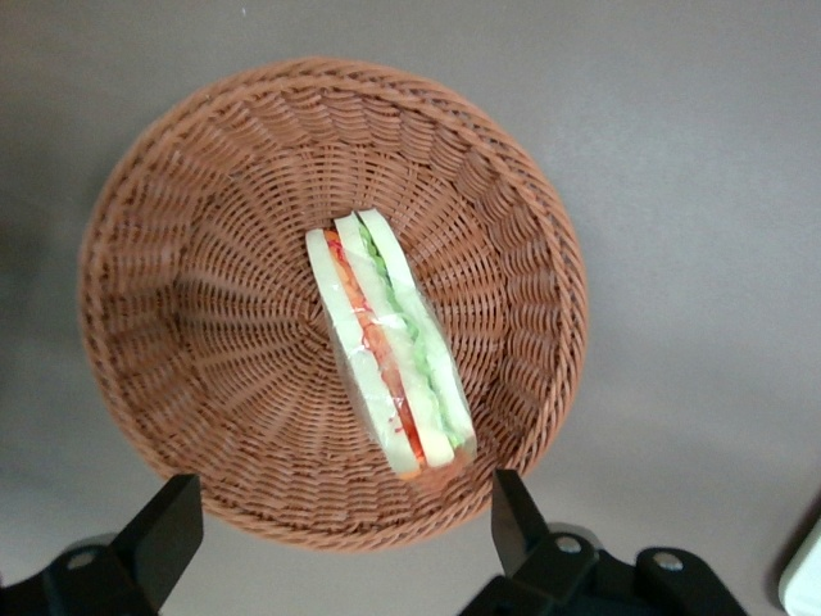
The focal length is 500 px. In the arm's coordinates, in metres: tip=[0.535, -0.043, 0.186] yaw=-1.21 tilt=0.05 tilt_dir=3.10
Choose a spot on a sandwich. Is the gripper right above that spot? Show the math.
Sandwich: at (390, 340)
Going straight down, the gripper lands at: (389, 395)
Gap right in the picture ≈ 0.000 m
Gap up in the picture ≈ 0.022 m
Picture right, in the arm's axes = (cos(yaw), sin(yaw)) = (cos(-1.21), sin(-1.21)) = (0.353, -0.936)
Picture up, in the arm's axes = (-sin(yaw), cos(yaw)) = (0.936, 0.353)
Move = gap right · picture right + gap up · picture up = 0.000 · (0.353, -0.936) + 0.022 · (0.936, 0.353) = (0.021, 0.008) m
New position = tip + move = (0.535, -0.043) + (0.021, 0.008) = (0.556, -0.035) m
Length of the move = √(0.021² + 0.008²) = 0.022 m
Lined up (within 0.02 m)? 0.022 ≥ 0.02, so no
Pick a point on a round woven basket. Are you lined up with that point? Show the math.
Round woven basket: at (194, 284)
Going straight down, the gripper lands at: (389, 395)
Gap right in the picture ≈ -0.132 m
Gap up in the picture ≈ 0.039 m
Picture right, in the arm's axes = (cos(yaw), sin(yaw)) = (cos(-1.21), sin(-1.21)) = (0.353, -0.936)
Picture up, in the arm's axes = (-sin(yaw), cos(yaw)) = (0.936, 0.353)
Move = gap right · picture right + gap up · picture up = -0.132 · (0.353, -0.936) + 0.039 · (0.936, 0.353) = (-0.010, 0.137) m
New position = tip + move = (0.535, -0.043) + (-0.010, 0.137) = (0.525, 0.094) m
Length of the move = √((-0.010)² + 0.137²) = 0.137 m
Lined up (within 0.02 m)? 0.137 ≥ 0.02, so no
